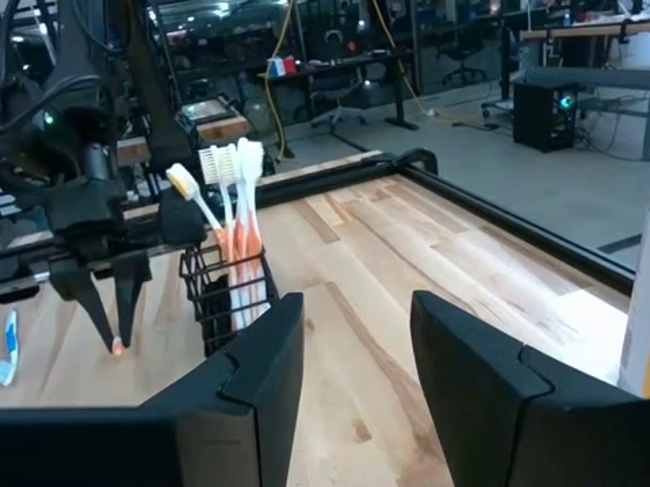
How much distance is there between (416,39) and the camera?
450.8cm

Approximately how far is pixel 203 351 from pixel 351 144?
3.939m

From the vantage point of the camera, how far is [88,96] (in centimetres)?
38.1

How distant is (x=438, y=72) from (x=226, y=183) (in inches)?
198.20

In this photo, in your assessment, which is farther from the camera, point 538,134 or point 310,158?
point 310,158

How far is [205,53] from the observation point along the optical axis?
3.868m

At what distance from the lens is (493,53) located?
5011mm

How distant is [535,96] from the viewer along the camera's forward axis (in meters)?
3.127

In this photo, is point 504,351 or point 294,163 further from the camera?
point 294,163

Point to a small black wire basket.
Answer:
(222, 292)

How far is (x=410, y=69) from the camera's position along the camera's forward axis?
4.728 metres

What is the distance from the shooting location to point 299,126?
4.634 m

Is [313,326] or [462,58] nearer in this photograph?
[313,326]

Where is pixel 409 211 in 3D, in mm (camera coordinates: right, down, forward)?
(126, -48, 653)

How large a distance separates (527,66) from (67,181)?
375.3 cm

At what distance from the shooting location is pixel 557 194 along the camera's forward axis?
8.249 ft

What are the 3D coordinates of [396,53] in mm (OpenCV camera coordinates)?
(692, -1850, 4230)

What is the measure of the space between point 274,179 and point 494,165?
8.577 ft
